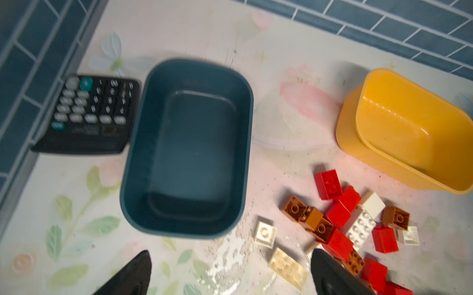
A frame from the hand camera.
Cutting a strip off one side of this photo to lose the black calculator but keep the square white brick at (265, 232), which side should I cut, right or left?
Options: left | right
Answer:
left
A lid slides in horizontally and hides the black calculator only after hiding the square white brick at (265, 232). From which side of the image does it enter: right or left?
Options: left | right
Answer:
right
